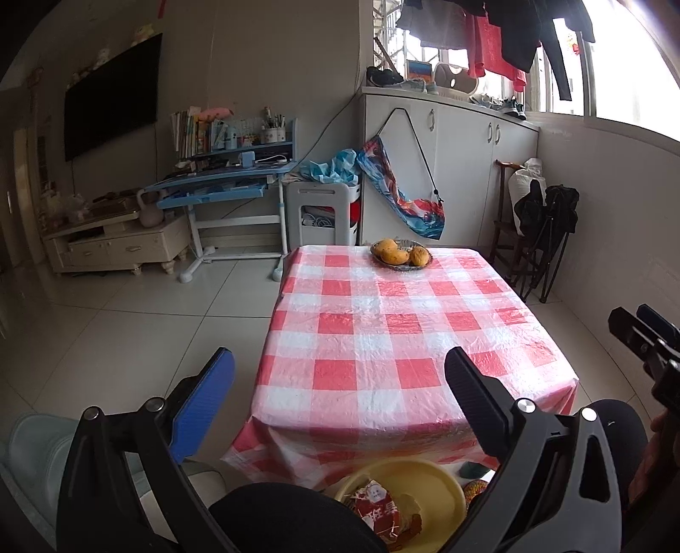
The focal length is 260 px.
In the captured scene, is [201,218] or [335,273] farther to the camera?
[201,218]

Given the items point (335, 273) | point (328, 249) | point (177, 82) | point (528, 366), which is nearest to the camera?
point (528, 366)

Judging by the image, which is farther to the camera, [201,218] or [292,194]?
[201,218]

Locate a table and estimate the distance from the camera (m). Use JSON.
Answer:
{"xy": [408, 323], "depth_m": 0.419}

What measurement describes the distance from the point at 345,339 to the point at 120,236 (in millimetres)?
1654

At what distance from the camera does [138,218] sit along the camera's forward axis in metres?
1.264

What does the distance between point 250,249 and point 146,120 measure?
1222 millimetres

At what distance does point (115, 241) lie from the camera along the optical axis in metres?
1.226

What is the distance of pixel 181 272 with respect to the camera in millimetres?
1397

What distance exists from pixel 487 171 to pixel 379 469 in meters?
1.586

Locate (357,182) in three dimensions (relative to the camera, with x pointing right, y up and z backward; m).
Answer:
(0.102, 0.492, -1.320)

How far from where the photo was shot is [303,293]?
49.1cm

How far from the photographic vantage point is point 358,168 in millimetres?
1282

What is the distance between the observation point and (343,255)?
24.88 inches

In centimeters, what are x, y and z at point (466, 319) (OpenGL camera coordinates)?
(23.0, -7.8, -42.5)

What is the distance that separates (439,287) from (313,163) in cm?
99.1

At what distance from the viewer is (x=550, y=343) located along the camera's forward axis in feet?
1.112

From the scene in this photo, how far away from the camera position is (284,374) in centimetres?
32.2
